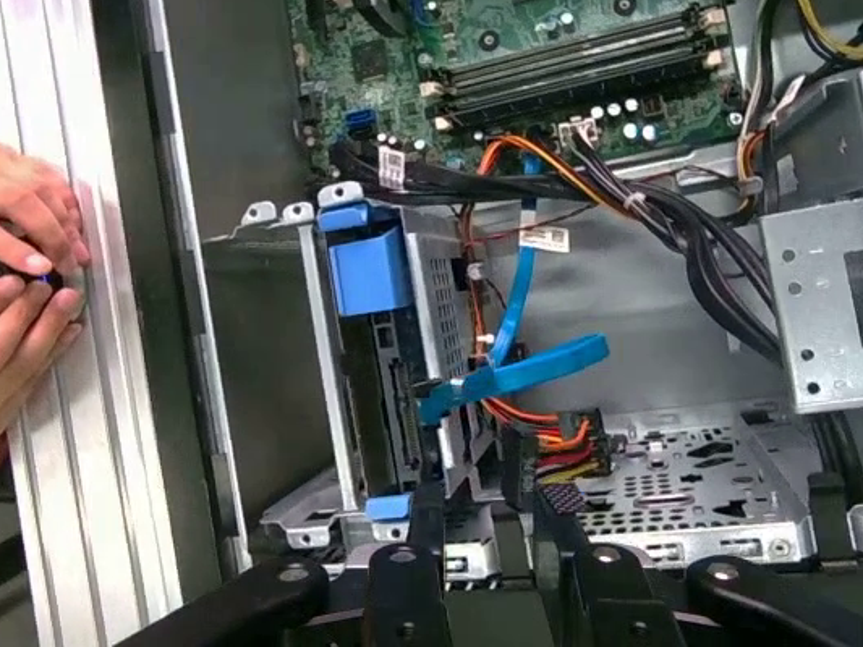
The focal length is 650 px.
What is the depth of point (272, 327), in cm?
32.2
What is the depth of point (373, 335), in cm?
23.8
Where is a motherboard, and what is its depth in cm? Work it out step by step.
Location: (471, 7)
Endpoints: (291, 22), (724, 10)
Apparent size = √((724 − 291)² + (22 − 10)²) = 433 px
True size ≈ 24.8 cm
Depth = focal length × true size ÷ apparent size = 650 × 24.8 ÷ 433 = 37.2 cm
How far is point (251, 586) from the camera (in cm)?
10.4
